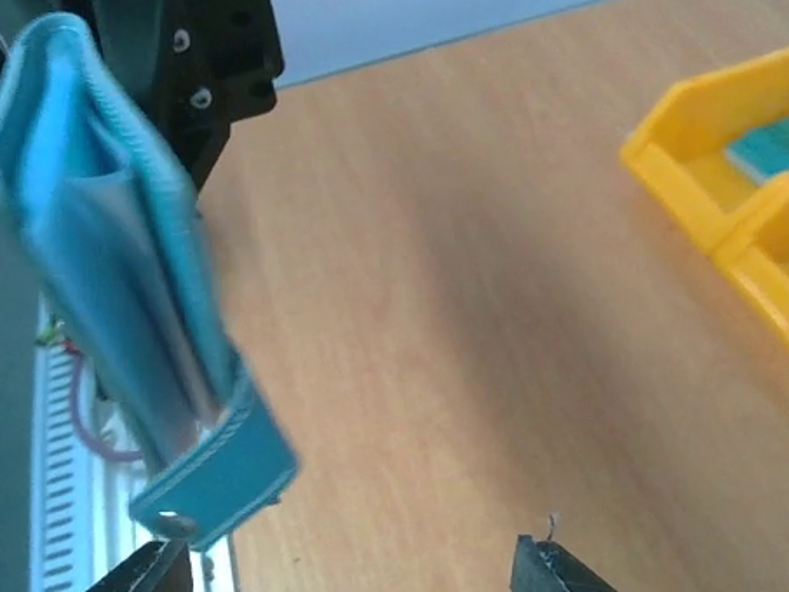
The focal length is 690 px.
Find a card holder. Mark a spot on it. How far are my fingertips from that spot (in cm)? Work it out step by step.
Where the fingertips would meet: at (351, 577), depth ≈ 9.5 cm
Card holder: at (98, 199), depth ≈ 12.0 cm
Ahead = object depth − fingertip depth = 12.0 − 9.5 = 2.5 cm
Right of the fingertips ≈ -4.4 cm
Down from the fingertips ≈ -5.8 cm
Straight-line distance = √(ahead² + right² + down²) = √(2.5² + (-4.4)² + (-5.8)²) = 7.7 cm
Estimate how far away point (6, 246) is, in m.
0.621
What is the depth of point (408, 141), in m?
0.627
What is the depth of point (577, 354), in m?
0.474
